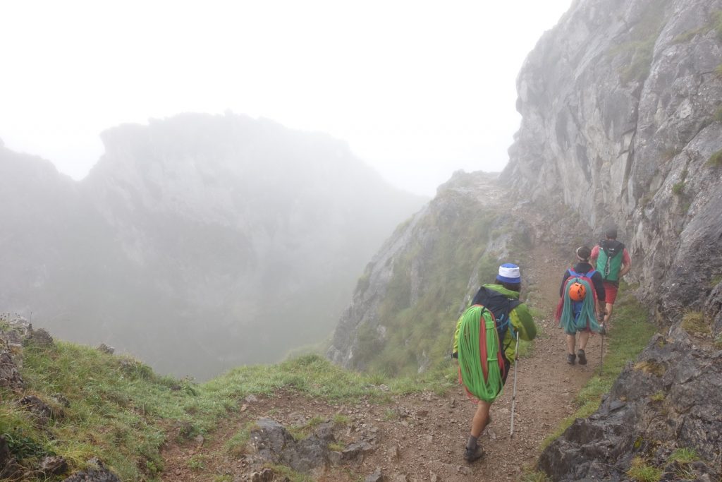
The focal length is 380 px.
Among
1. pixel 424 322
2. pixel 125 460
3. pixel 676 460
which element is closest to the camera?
pixel 676 460

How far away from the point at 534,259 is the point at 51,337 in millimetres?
20712

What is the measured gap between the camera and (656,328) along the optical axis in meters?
10.2

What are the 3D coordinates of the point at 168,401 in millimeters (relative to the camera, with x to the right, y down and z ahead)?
(-4578, 3813, 8992)

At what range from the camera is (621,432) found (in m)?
5.32

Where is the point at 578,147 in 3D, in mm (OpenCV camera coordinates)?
(13904, -5994, 24125)

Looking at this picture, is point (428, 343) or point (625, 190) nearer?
point (625, 190)

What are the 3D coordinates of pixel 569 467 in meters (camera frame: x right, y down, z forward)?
(2.97, 3.23, 5.38)

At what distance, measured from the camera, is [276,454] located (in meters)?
7.02

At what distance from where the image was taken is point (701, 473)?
11.8 ft

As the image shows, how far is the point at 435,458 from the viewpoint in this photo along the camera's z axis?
23.3 ft

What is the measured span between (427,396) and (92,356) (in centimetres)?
815

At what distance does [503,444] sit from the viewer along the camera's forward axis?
7.19 metres

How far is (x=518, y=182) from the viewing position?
119 ft

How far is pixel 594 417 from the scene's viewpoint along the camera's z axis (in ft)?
19.6

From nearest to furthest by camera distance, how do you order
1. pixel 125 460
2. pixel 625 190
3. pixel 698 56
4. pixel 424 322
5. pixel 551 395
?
pixel 125 460, pixel 551 395, pixel 698 56, pixel 625 190, pixel 424 322

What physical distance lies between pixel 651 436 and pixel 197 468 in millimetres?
6853

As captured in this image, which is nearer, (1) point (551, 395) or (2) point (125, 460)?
(2) point (125, 460)

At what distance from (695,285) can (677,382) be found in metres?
4.80

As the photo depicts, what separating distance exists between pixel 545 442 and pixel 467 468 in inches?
67.0

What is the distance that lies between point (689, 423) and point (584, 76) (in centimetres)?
2437

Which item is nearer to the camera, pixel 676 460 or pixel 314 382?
pixel 676 460

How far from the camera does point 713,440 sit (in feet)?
12.7
